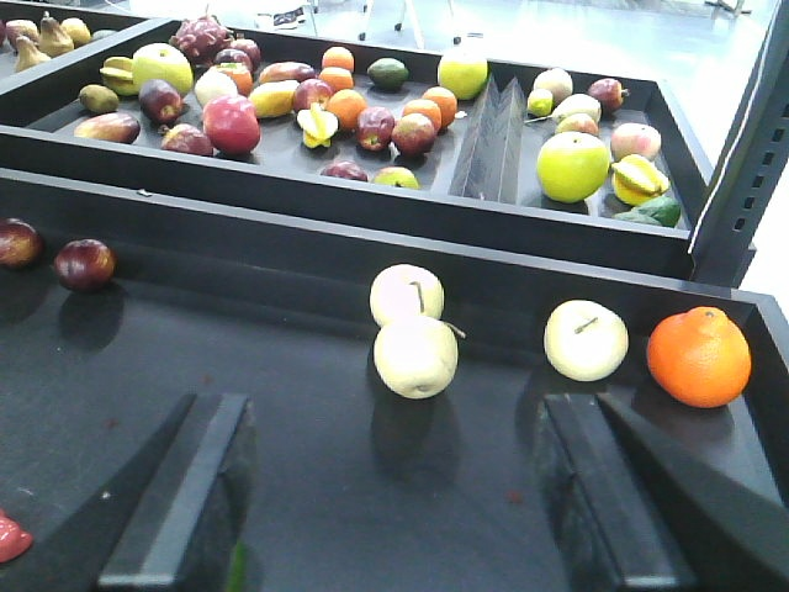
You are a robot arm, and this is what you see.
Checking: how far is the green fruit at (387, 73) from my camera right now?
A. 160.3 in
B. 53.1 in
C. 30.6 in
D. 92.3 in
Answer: B
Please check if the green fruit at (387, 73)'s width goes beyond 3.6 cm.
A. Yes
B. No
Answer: A
